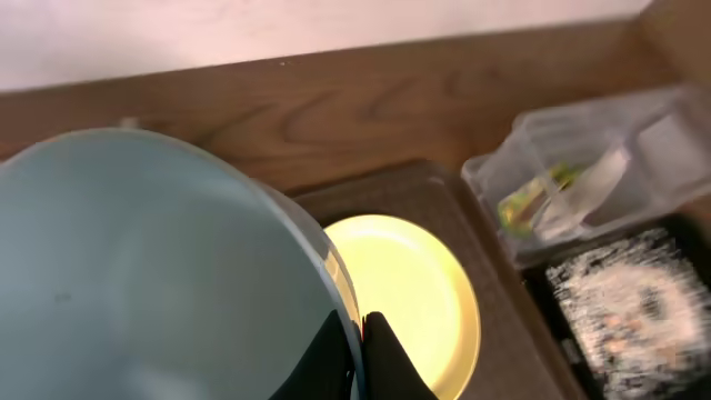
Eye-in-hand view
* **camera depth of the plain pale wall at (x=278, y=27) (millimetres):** 405
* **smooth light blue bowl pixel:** (x=134, y=277)
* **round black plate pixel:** round black plate not visible
